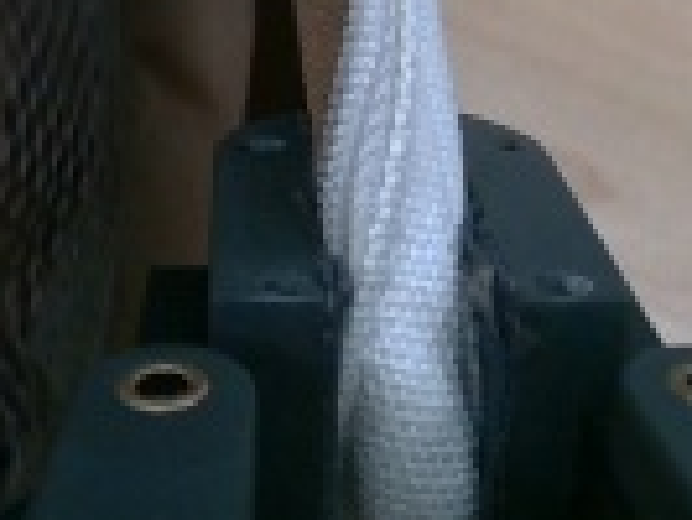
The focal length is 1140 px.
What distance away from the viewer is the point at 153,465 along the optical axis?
0.066 meters

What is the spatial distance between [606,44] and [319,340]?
0.479 ft

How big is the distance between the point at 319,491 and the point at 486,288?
19mm

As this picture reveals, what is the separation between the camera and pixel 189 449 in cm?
6.7

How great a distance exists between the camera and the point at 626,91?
0.204 m

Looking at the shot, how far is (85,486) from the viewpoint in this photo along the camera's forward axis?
64 mm

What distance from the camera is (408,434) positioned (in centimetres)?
8.3

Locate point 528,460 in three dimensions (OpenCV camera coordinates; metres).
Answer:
(0.013, 0.014, 0.082)

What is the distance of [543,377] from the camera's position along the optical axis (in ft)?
0.263

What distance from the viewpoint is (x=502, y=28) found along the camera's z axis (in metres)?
0.209

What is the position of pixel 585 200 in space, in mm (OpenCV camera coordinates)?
(41, -11, 197)

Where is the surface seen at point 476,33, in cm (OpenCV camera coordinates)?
(2.4, -4.2, 20.9)

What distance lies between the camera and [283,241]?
3.33 inches

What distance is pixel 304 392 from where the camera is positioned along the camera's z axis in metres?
0.079
